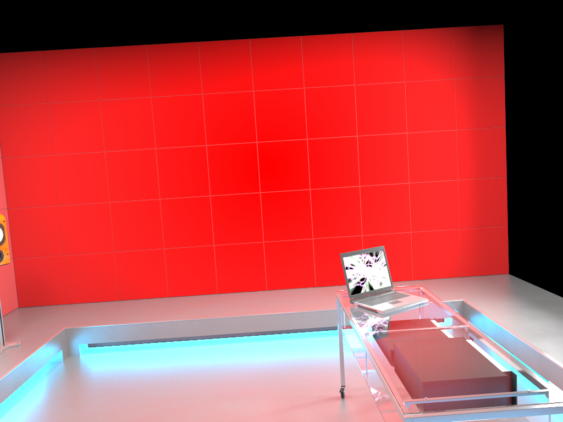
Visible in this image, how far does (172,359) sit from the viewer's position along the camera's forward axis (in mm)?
3944

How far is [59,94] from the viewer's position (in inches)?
186

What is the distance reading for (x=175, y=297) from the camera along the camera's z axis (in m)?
4.91

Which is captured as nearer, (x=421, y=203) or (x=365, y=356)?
(x=365, y=356)

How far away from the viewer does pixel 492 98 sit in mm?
4851

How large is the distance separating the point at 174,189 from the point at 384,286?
8.69 feet

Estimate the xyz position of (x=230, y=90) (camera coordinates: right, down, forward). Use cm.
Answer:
(-50, -118, 477)

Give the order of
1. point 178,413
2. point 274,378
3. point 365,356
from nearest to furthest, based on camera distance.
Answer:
point 365,356
point 178,413
point 274,378

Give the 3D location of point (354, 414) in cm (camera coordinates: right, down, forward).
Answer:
(44, 121, 290)

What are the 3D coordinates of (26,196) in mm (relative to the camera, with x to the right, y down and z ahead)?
(-2517, -138, 4805)

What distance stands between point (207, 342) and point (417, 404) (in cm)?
295

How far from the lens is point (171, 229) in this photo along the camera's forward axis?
16.0 feet

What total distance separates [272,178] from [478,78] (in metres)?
2.26

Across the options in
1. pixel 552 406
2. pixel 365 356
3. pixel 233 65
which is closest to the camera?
pixel 552 406

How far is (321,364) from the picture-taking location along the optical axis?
366 cm

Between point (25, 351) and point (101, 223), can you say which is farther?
point (101, 223)

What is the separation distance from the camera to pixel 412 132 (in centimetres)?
486

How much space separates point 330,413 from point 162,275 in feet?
8.36

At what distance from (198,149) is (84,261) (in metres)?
1.59

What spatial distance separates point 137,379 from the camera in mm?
3594

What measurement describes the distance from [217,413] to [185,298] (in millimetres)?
1954

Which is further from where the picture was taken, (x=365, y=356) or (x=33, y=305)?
(x=33, y=305)

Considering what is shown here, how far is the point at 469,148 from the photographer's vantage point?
4.89 metres
